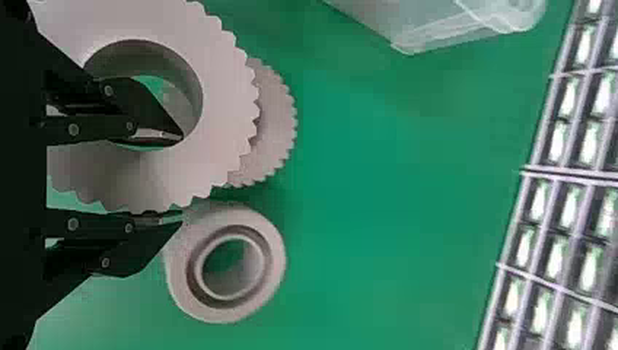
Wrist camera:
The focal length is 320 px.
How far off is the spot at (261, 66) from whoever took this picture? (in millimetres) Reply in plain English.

Seen from the camera, the spot at (261, 66) lies at a depth of 250 mm.

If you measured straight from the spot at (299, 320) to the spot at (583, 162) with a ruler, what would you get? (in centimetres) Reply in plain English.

The segment joining the spot at (299, 320) and the spot at (583, 162) has a length of 46.9 cm.

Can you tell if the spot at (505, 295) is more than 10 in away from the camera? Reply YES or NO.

YES

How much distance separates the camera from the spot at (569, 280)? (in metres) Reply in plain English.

Seen from the camera, the spot at (569, 280) lies at a depth of 0.441 m.

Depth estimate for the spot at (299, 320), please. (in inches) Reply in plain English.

The camera is separated from the spot at (299, 320) by 14.1 in.

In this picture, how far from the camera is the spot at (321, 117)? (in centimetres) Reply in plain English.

The spot at (321, 117) appears at a camera distance of 33.7 cm.

